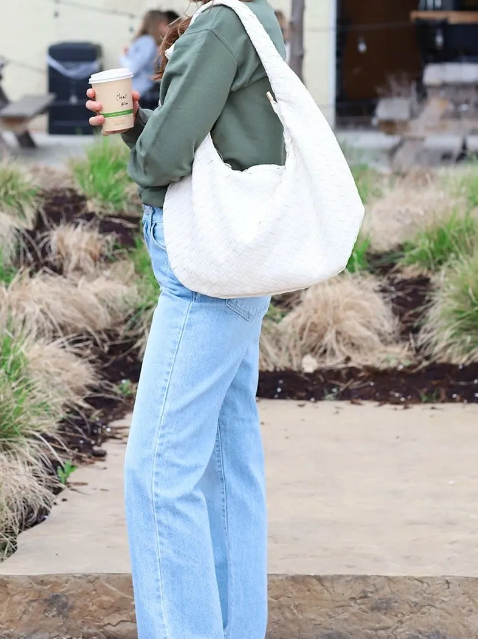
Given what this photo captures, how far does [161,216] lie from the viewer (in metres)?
2.95

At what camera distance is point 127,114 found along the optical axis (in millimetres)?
2871

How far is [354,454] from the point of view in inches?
191

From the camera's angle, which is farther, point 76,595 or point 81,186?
point 81,186

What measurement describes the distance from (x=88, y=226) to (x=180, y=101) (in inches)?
185

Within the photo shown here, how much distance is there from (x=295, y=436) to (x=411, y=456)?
1.53 ft

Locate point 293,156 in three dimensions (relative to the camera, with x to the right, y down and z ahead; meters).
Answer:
(0.10, -0.32, 2.82)

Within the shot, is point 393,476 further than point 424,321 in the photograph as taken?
No

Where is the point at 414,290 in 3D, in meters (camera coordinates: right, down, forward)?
(0.82, -0.14, 6.84)

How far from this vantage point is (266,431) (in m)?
5.18

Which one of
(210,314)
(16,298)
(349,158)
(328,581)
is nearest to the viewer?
(210,314)

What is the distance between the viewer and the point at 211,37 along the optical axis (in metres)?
2.75

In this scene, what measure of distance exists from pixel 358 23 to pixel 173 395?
17.3m

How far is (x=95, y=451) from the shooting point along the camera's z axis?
4.92 m

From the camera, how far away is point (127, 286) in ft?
21.5

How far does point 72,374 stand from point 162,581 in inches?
106

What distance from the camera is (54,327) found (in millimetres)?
6161

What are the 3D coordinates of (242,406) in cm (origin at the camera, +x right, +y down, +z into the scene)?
(1, 19, 314)

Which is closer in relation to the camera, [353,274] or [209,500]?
[209,500]

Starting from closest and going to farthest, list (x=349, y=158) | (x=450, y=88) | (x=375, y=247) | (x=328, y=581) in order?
(x=328, y=581), (x=375, y=247), (x=349, y=158), (x=450, y=88)

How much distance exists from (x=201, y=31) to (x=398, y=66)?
689 inches

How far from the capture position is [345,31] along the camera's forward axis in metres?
19.5

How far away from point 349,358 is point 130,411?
113cm
